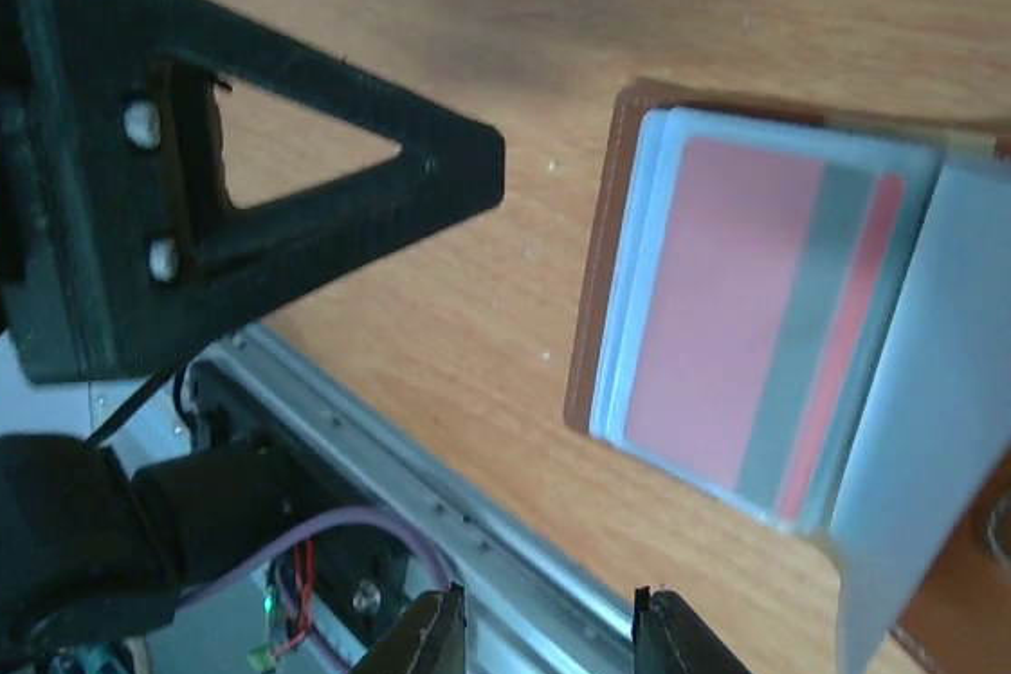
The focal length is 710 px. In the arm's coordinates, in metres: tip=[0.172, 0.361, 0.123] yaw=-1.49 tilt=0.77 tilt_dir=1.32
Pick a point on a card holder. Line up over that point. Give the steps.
Card holder: pixel (992, 615)
Spot straight below the gripper: (838, 452)
Error right in the picture ≈ 0.038 m
Error up in the picture ≈ -0.018 m
Picture right, in the arm's axes = (cos(yaw), sin(yaw)) = (cos(-1.49), sin(-1.49)) = (0.081, -0.997)
Picture up, in the arm's axes = (-sin(yaw), cos(yaw)) = (0.997, 0.081)
Move = error right * picture right + error up * picture up = 0.038 * (0.081, -0.997) + (-0.018) * (0.997, 0.081) = (-0.015, -0.039) m
New position = tip + move = (0.172, 0.361) + (-0.015, -0.039) = (0.157, 0.322) m
Length of the move = sqrt((-0.015)^2 + (-0.039)^2) = 0.042 m
Lined up to begin with (within 0.02 m)? 0.042 >= 0.02, so no
